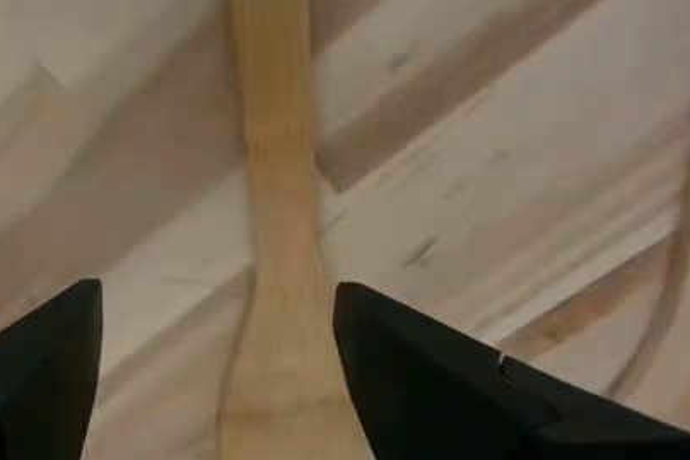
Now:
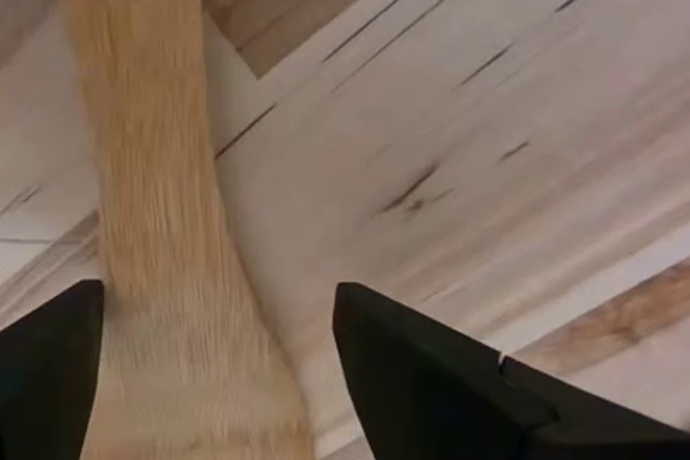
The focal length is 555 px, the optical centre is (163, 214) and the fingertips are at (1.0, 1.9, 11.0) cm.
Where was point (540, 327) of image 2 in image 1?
[501, 333]
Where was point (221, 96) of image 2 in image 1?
[319, 206]
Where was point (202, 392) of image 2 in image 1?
[306, 373]
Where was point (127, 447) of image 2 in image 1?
[253, 411]
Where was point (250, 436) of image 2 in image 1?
[333, 405]
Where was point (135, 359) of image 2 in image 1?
[269, 352]
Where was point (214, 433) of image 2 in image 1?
[310, 402]
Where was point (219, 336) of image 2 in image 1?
[319, 337]
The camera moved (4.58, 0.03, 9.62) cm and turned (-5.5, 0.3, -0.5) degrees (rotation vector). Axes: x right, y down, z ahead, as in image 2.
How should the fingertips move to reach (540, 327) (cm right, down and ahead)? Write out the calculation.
In image 1: (501, 333)
Lens distortion: small
Corrected for the turn = (501, 333) rotated by (5.5, -0.3, 0.5) degrees = (491, 281)
Shift in x = 491 − 540 = -49 px
Pixels from centre = 491 − 163 = 328 px
Depth = (focal length × move right − pixels from centre × move ahead) / shift = (555 × 4.58 − 328 × 9.62) / (-49) = (2541.9 − 3155.36) / (-49) = -613.46 / (-49) = 12.5 cm
Right of the camera = (x − centre x) × depth / focal length = (540 − 163) × 12.5 / 555 = 8.5 cm
Down from the camera = (y − centre y) × depth / focal length = (327 − 214) × 12.5 / 555 = 2.5 cm
From the fingertips = (right, down, depth) − fingertips = (8.5, 2.5, 12.5) − (1.0, 1.9, 11.0) = (7.5, 0.6, 1.5) cm
Would closing now pinch that exact spot? no
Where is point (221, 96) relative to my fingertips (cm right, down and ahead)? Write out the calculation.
In image 1: (319, 206)
Lens distortion: small
Corrected for the turn = (319, 206) rotated by (5.5, -0.3, 0.5) degrees = (317, 154)
Shift in x = 317 − 221 = 96 px
Pixels from centre = 317 − 163 = 154 px
Depth = (focal length × move right − pixels from centre × move ahead) / shift = (555 × 4.58 − 154 × 9.62) / 96 = (2541.9 − 1481.48) / 96 = 1060.42 / 96 = 11.0 cm
Right of the camera = (x − centre x) × depth / focal length = (221 − 163) × 11.0 / 555 = 1.1 cm
Down from the camera = (y − centre y) × depth / focal length = (96 − 214) × 11.0 / 555 = -2.3 cm
From the fingertips = (right, down, depth) − fingertips = (1.1, -2.3, 11.0) − (1.0, 1.9, 11.0) = (0.1, -4.2, 0.0) cm
Would closing now pinch that exact spot? no
